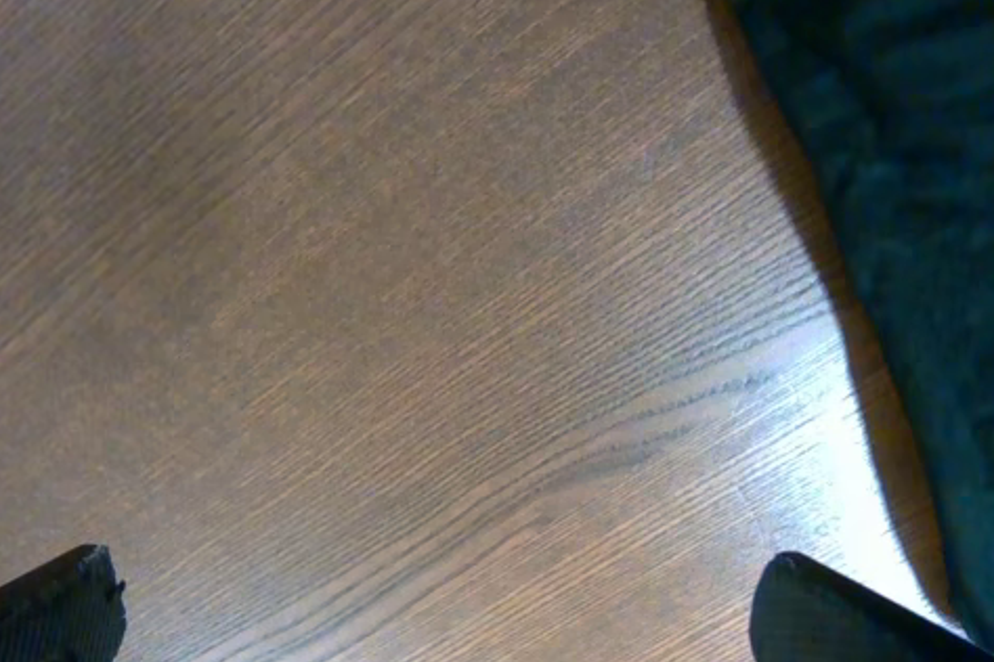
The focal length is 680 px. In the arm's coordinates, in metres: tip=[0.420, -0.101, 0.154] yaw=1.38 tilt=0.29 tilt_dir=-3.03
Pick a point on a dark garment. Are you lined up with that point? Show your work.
Dark garment: pixel (938, 61)
Spot straight below the gripper: (477, 360)
Gap right in the image ≈ 0.137 m
Gap up in the image ≈ 0.100 m
Image right, in the arm's axes = (cos(yaw), sin(yaw)) = (cos(1.38), sin(1.38)) = (0.190, 0.982)
Image up, in the arm's axes = (-sin(yaw), cos(yaw)) = (-0.982, 0.190)
Move = gap right × image right + gap up × image up = 0.137 × (0.190, 0.982) + 0.100 × (-0.982, 0.190) = (-0.072, 0.154) m
Goal = tip + move = (0.420, -0.101) + (-0.072, 0.154) = (0.348, 0.053) m
Length of the move = √((-0.072)² + 0.154²) = 0.170 m
Lined up (within 0.02 m)? 0.170 ≥ 0.02, so no
